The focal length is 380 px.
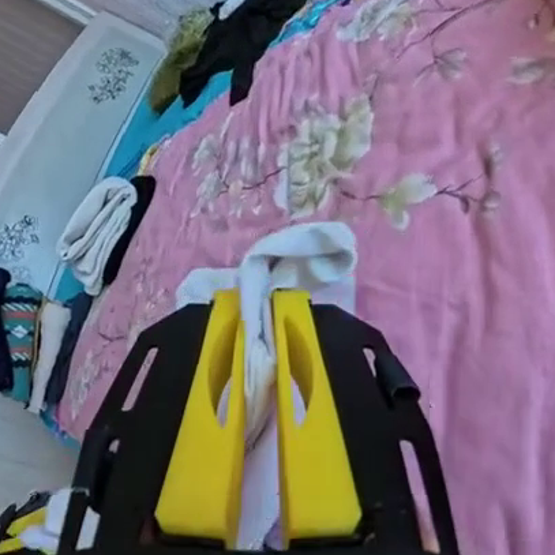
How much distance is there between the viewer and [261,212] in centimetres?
53.8

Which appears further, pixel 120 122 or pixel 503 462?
pixel 120 122

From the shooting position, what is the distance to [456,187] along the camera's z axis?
11.69 inches

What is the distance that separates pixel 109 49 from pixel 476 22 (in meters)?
1.974

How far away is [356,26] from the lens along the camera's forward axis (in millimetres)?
521

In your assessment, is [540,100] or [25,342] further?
[25,342]

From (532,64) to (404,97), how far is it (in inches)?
5.74

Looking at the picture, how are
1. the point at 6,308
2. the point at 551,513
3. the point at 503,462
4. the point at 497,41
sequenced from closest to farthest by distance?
the point at 551,513 → the point at 503,462 → the point at 497,41 → the point at 6,308

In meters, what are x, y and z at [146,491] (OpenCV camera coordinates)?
(-0.023, 0.038, 0.060)

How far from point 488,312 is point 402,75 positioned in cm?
30.8

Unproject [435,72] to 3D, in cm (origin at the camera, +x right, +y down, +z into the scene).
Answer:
(17.4, -22.3, 36.7)

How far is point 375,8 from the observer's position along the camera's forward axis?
1.629 feet

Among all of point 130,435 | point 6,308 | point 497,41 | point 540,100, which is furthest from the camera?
point 6,308

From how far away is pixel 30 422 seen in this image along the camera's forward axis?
1.332m

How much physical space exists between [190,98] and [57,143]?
80.2 centimetres

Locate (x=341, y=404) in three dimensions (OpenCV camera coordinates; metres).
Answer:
(0.014, 0.027, 0.078)

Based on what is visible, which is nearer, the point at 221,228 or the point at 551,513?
the point at 551,513

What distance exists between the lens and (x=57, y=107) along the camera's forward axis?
149.8 cm

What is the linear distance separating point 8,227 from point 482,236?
1.606 meters

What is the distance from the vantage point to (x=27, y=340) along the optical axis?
2.935ft

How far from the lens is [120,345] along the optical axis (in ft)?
2.247

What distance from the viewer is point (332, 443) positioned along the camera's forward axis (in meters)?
0.070

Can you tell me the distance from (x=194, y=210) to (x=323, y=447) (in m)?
0.663
